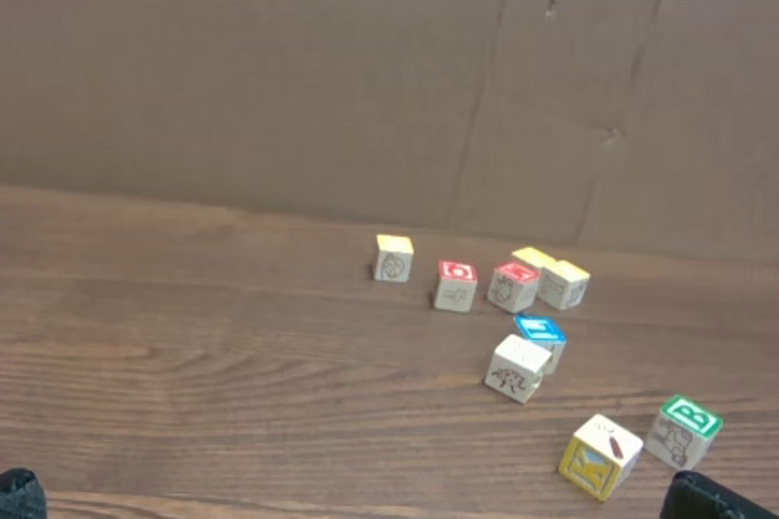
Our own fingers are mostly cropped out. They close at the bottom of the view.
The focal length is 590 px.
what's the side-to-side gap from the fingers to the cream hammer-marked cube at (x=519, y=358)
Answer: Right by 11.6 cm.
what's the side-to-side gap from the fingers to the pale block at (x=456, y=273)
Answer: Right by 9.1 cm.
I need the approach-axis distance from the fingertips to the pale block at (x=456, y=273).
Answer: 36.5 cm.
How far is the cream hammer-marked cube at (x=519, y=358) from where the picture was taken?
Answer: 38.6 cm.
